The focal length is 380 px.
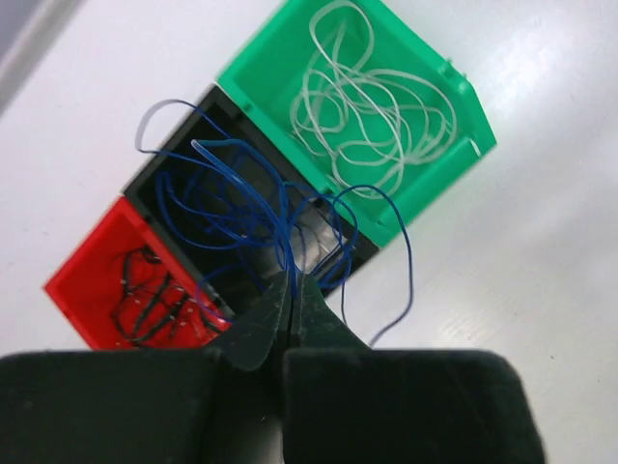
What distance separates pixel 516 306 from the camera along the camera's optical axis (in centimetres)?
31.5

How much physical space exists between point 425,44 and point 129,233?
0.29 m

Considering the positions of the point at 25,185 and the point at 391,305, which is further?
the point at 25,185

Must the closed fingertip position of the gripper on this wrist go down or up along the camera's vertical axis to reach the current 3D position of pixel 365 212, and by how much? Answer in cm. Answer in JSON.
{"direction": "up", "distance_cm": 3.7}

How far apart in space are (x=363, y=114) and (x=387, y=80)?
3.5 centimetres

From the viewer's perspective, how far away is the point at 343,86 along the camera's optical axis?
317mm

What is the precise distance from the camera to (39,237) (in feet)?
1.42

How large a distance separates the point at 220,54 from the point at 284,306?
337mm

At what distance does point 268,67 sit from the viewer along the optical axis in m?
0.30

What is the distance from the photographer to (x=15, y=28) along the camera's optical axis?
1.369 ft

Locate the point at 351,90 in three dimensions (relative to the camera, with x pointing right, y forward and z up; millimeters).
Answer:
(33, 318, 124)

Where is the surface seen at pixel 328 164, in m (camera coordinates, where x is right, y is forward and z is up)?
(0.015, 0.334, 0.064)

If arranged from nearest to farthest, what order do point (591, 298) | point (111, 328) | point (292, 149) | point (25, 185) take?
point (292, 149) < point (591, 298) < point (111, 328) < point (25, 185)

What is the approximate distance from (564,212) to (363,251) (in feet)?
0.54

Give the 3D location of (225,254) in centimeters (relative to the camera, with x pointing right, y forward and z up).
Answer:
(-7.8, 34.1, -1.6)

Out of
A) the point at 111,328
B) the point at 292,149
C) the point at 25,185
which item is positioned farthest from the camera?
the point at 25,185

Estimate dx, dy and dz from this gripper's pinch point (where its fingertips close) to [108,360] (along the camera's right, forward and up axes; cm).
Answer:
(-1.2, -11.6, 0.5)

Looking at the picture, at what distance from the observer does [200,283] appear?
0.30 m

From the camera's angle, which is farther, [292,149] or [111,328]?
[111,328]

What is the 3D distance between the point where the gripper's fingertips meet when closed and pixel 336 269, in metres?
0.16

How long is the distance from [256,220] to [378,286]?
0.13m

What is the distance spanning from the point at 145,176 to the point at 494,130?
0.29m

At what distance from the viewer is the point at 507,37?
0.999ft

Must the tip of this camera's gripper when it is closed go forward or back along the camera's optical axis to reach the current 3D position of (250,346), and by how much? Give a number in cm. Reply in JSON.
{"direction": "back", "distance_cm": 7.3}

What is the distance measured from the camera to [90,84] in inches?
15.88

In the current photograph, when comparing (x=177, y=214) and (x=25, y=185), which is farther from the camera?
(x=25, y=185)

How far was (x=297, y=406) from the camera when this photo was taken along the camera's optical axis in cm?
3.1
